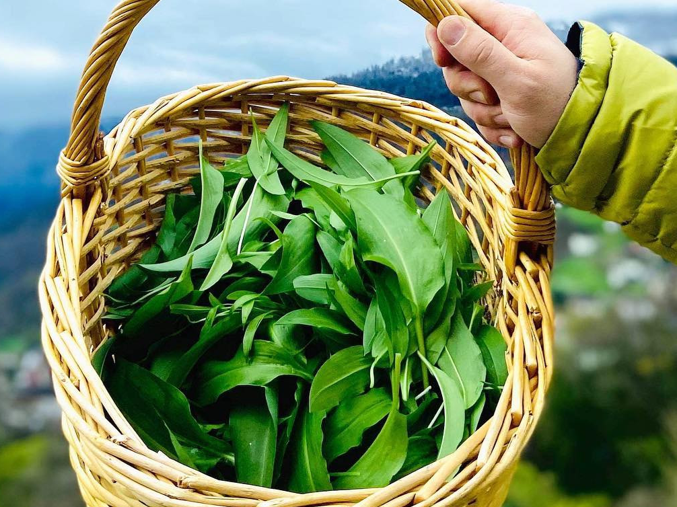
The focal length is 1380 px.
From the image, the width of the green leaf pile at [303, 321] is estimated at 26.0 cm.
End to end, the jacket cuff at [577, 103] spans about 9.7 cm.
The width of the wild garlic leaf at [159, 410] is 3.9 cm.
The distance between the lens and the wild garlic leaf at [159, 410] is 89.0 cm.
